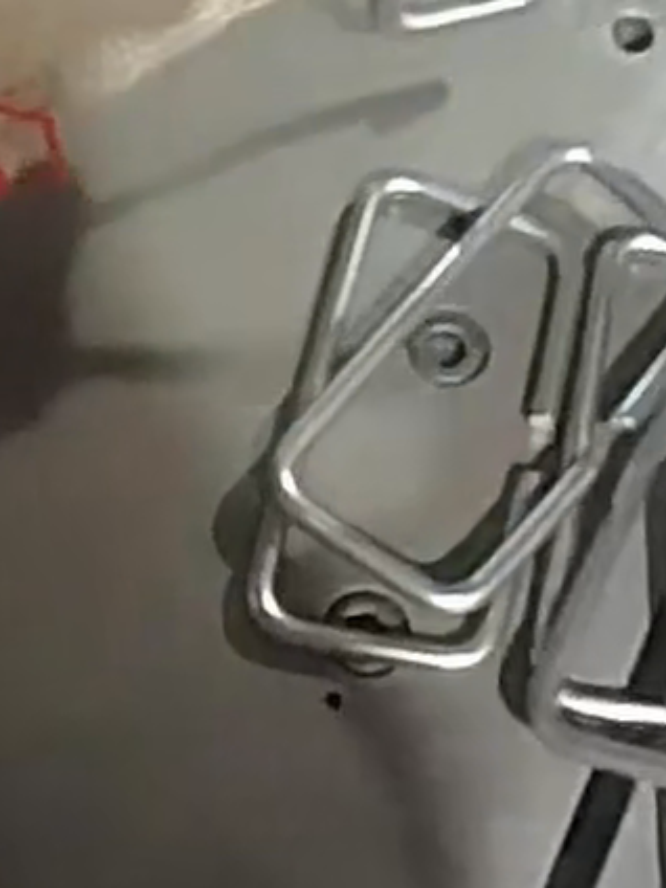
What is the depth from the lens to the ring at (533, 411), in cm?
32.5
